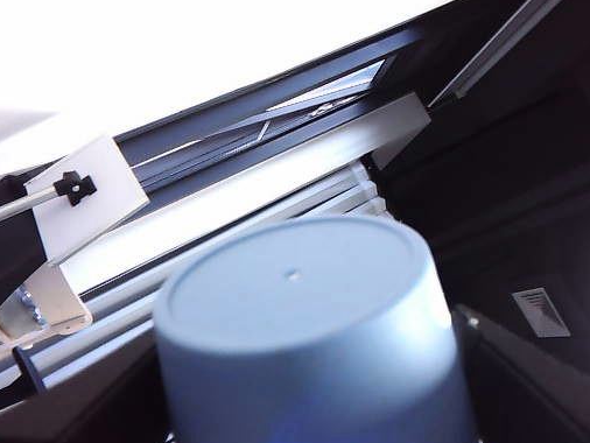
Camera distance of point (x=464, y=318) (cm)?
12.2 centimetres
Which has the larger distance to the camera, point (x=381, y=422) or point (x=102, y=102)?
point (x=102, y=102)
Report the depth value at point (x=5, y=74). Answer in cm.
89.4 centimetres
